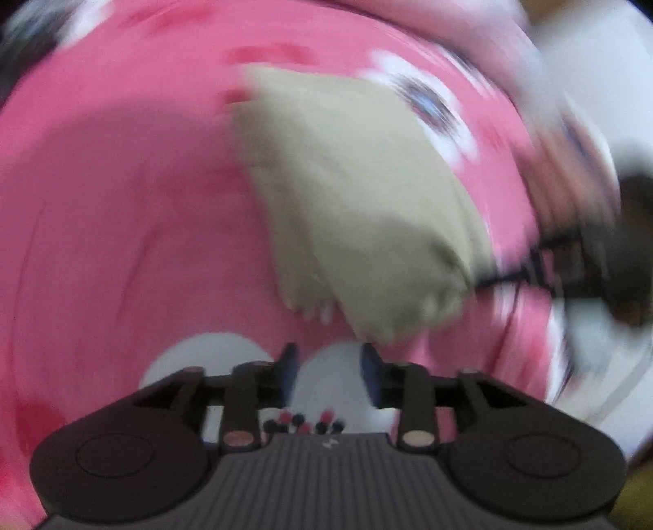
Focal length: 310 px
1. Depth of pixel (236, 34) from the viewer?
26 centimetres
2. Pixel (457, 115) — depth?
42 centimetres
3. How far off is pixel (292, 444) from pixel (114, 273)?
17 centimetres
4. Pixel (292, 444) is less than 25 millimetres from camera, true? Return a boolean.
false
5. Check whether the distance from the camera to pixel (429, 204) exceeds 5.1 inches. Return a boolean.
true
